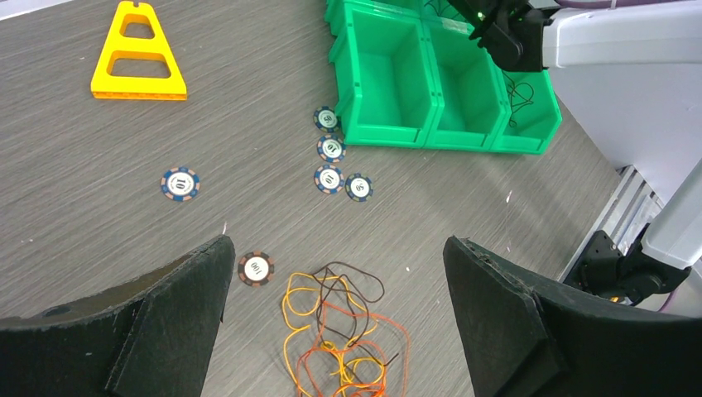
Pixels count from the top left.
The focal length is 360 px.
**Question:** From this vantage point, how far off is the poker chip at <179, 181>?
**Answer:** 406 millimetres.

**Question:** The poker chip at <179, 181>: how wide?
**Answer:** 41 millimetres.

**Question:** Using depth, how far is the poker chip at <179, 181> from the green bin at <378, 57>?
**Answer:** 354 millimetres.

